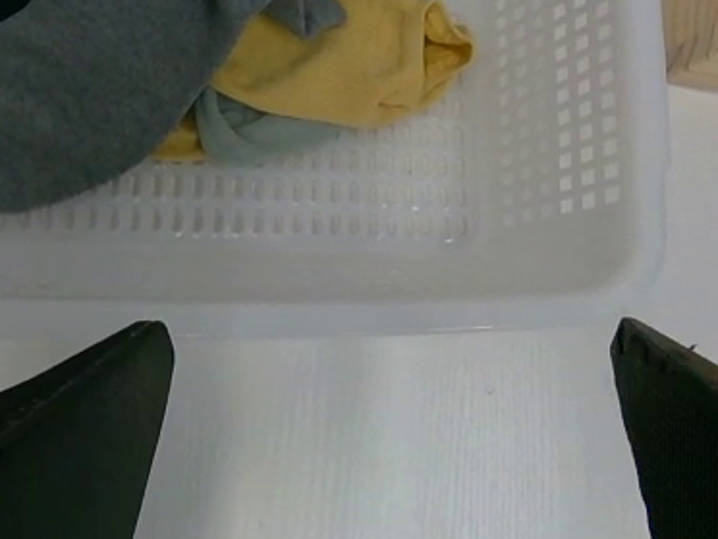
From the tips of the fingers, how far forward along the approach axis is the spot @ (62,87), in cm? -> 18.0
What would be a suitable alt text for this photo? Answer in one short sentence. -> A gripper points toward a white plastic basket holding grey, yellow and pale green cloth items.
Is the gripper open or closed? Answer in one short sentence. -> The gripper is open.
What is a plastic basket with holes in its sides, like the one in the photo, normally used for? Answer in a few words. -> Holding or storing things
